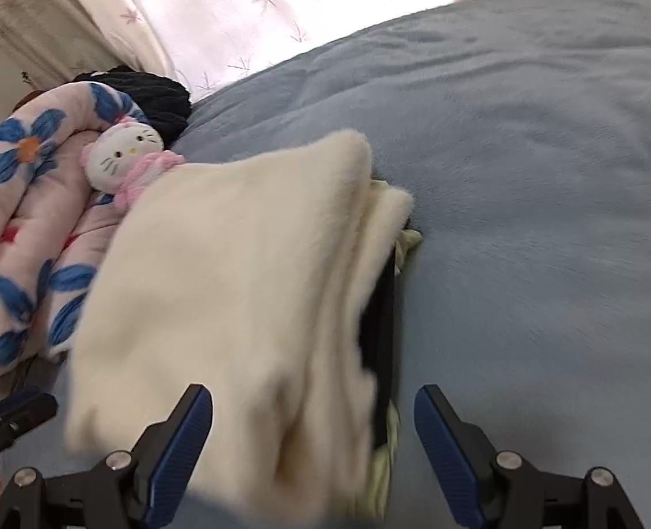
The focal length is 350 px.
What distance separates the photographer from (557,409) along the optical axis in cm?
15.1

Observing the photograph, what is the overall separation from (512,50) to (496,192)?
0.286 m

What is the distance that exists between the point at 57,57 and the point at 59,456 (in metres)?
1.254

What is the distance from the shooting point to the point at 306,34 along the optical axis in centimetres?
81.0

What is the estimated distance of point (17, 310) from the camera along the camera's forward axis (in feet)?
1.307

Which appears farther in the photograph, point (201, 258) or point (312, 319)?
point (201, 258)

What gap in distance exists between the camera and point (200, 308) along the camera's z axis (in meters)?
0.217

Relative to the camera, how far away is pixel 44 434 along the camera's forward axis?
1.271 feet

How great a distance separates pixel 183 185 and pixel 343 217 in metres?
0.182

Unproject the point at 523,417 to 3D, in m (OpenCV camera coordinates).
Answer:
(0.111, 0.082, 0.159)

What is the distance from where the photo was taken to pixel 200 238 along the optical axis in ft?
0.819

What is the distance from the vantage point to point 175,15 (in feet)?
2.411

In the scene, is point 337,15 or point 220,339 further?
point 337,15

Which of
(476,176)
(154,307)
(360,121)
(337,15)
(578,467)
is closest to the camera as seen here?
(578,467)

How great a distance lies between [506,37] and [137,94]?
2.797ft

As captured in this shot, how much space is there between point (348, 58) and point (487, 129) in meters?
0.429

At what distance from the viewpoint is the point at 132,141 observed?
22.74 inches

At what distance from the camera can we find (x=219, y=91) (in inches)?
36.11

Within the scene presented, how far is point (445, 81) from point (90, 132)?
0.688 meters

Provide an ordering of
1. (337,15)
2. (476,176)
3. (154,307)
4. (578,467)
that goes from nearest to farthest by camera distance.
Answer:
(578,467), (154,307), (476,176), (337,15)

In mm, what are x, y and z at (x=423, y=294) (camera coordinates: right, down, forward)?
(69, 20, 238)

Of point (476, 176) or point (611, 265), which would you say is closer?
point (611, 265)

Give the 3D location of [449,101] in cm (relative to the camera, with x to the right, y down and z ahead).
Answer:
(14.0, -18.6, 35.0)
